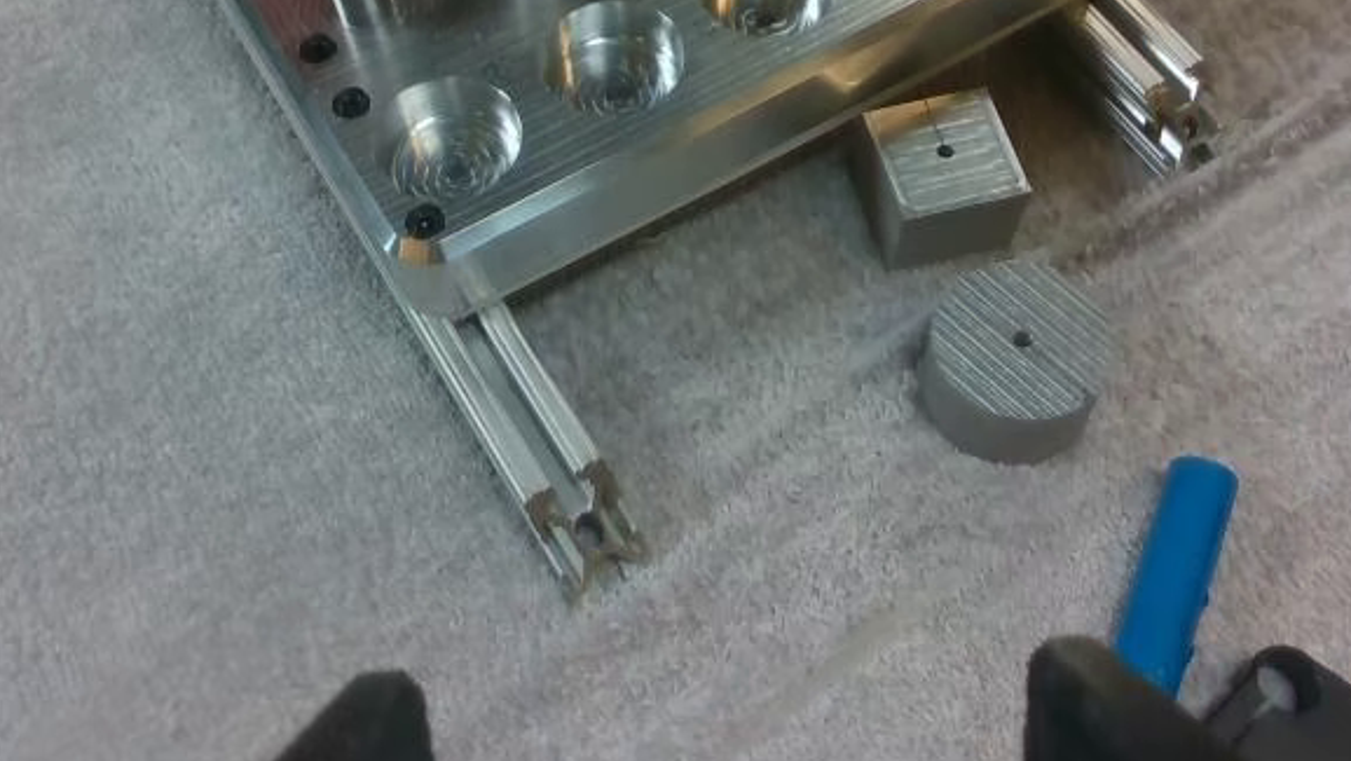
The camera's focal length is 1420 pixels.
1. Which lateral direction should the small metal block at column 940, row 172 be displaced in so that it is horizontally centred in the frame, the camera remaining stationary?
left
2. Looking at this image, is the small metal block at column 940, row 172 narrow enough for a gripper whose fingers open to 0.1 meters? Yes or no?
yes
